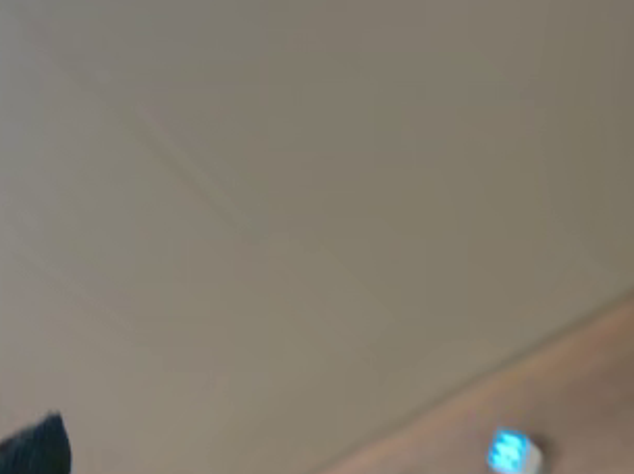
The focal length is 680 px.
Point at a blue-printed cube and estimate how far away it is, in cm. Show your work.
Pixel: (514, 454)
Opposite edges: (490, 449), (539, 465)
Apparent size = sqrt((539 - 490)^2 + (465 - 449)^2) = 52 px
Real size: about 4.4 cm
Depth = focal length * real size / apparent size = 680 * 4.4 / 52 = 57.5 cm
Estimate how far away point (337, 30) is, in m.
0.452
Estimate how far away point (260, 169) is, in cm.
50.6
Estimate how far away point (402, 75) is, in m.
0.479
